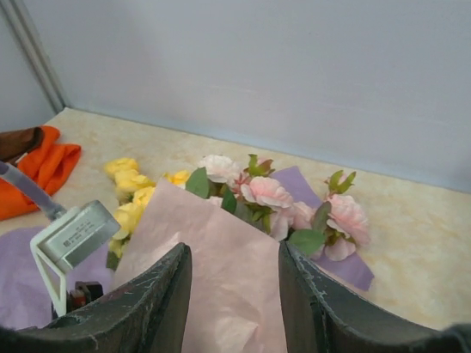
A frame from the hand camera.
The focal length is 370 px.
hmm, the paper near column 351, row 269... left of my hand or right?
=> Right.
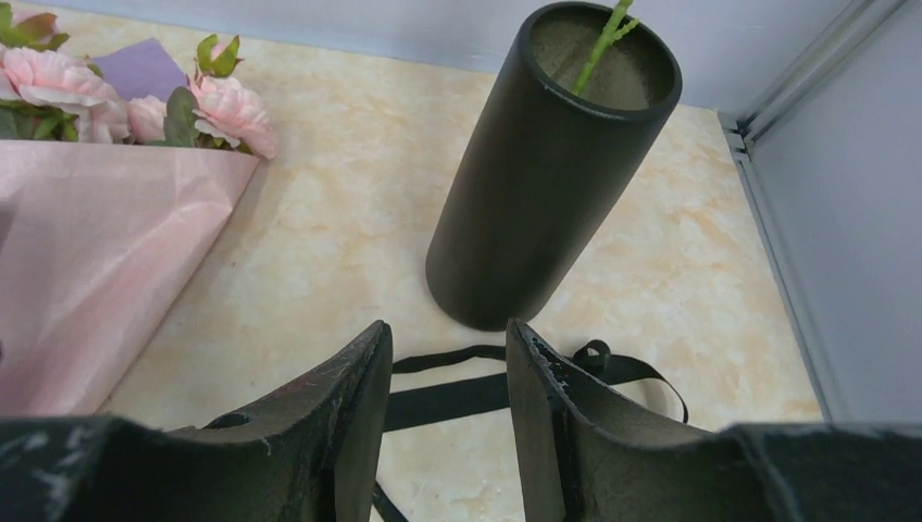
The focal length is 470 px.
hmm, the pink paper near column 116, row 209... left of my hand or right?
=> Left.
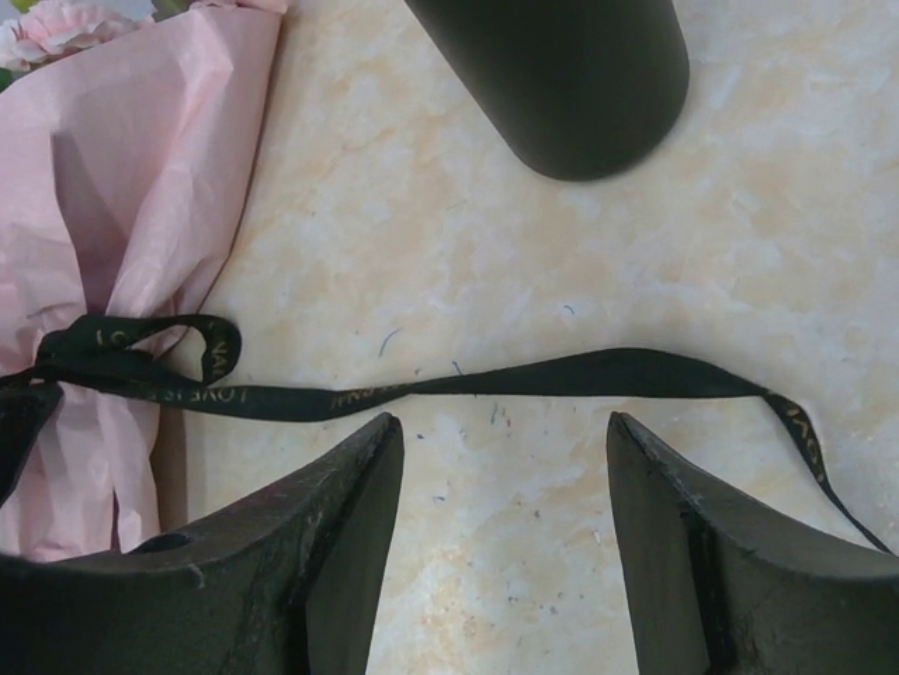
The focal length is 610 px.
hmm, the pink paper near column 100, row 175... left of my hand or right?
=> Left.
